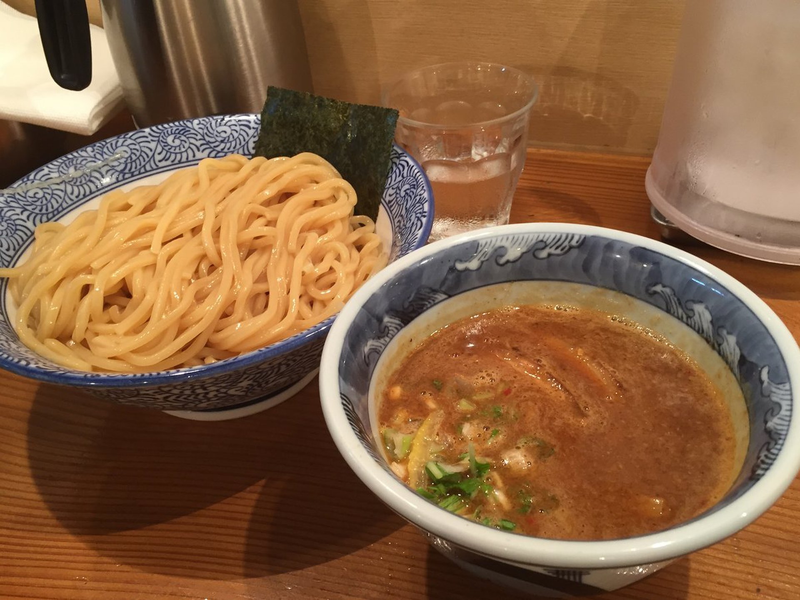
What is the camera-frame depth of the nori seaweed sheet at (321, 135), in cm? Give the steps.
Edge pixels: (255, 142), (390, 169)
True span across the view ≈ 8.3 cm
Span in the image = √((390 - 255)² + (169 - 142)²) = 138 px
Focal length ≈ 740 px
Depth = focal length · true span / span in the image = 740 · 8.3 / 138 = 44.5 cm
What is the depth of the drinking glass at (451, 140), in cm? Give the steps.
Edge pixels: (460, 62), (460, 232)
True span across the view ≈ 10.8 cm
Span in the image = 232 - 62 = 170 px
Depth = focal length · true span / span in the image = 740 · 10.8 / 170 = 47.0 cm
